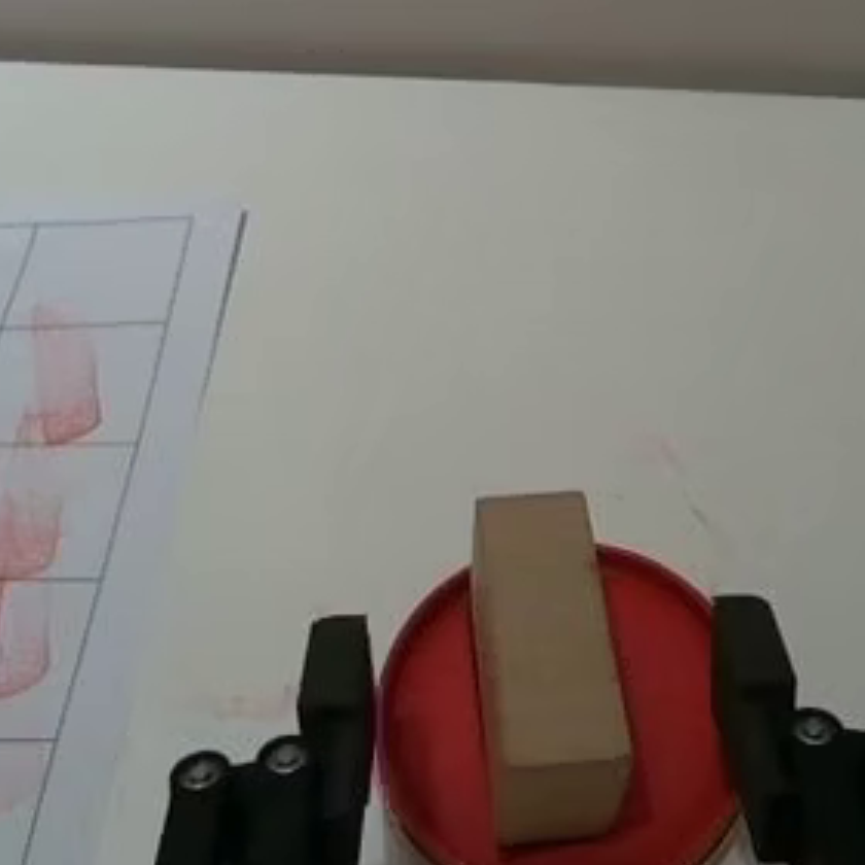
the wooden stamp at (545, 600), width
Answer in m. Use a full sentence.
The true width of the wooden stamp at (545, 600) is 0.020 m.

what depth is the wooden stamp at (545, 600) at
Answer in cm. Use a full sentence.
The wooden stamp at (545, 600) lies at roughly 18.2 cm from the camera.

